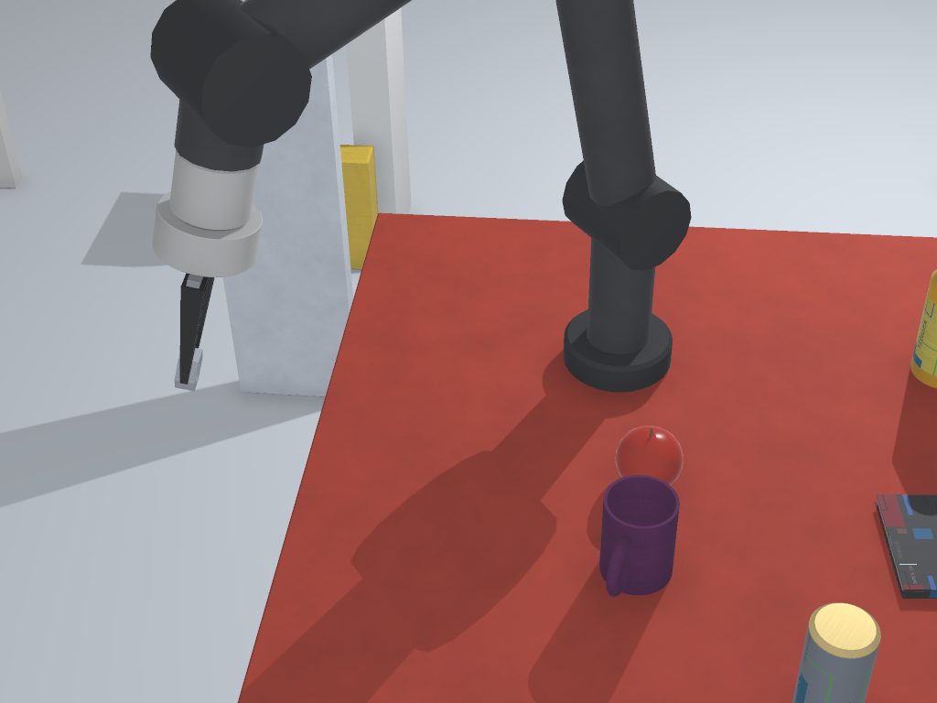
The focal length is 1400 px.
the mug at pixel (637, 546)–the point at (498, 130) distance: 203 cm
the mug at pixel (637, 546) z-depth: 121 cm
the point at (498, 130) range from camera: 313 cm
